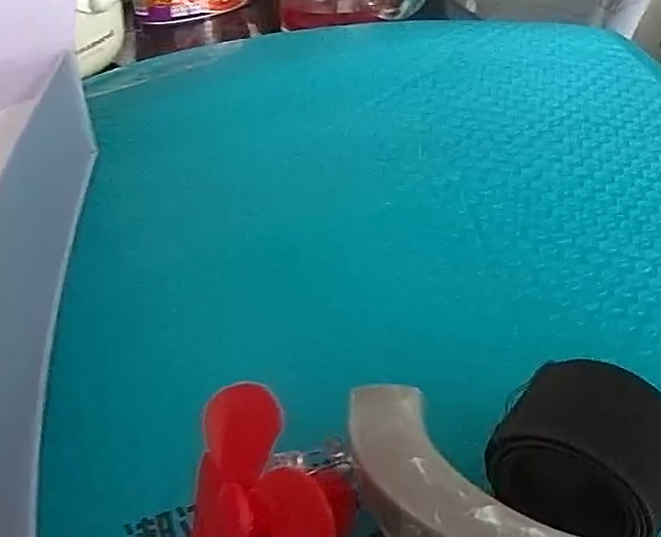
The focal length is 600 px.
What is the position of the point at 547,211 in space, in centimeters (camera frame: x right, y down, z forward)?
(7.8, -2.3, 21.2)

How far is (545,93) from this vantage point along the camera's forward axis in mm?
274

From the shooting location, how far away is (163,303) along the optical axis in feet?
0.625

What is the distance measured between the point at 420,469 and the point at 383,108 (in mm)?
196

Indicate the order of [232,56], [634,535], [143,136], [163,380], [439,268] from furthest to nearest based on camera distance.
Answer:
[232,56] > [143,136] > [439,268] > [163,380] > [634,535]

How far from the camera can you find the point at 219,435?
0.396 feet

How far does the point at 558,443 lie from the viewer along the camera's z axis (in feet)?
0.344

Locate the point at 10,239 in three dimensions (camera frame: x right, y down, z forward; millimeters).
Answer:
(-95, -15, 160)

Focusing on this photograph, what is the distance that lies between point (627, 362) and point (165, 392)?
0.136 meters

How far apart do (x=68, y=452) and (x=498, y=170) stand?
0.182m

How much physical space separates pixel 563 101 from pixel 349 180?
120 mm

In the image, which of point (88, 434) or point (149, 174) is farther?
point (149, 174)

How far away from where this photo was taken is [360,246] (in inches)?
7.95

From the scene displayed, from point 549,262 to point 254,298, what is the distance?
0.320ft

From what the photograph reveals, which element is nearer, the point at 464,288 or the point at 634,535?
the point at 634,535

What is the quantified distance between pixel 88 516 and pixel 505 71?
0.875 ft

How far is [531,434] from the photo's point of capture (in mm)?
110

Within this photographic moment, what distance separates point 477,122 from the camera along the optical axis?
10.15 inches

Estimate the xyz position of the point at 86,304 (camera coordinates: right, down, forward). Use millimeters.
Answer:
(-84, 7, 195)

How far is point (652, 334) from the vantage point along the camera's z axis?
168 mm

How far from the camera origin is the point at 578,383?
114 millimetres

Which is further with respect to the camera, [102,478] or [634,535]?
[102,478]

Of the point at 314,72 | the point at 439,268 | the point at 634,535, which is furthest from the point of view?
the point at 314,72
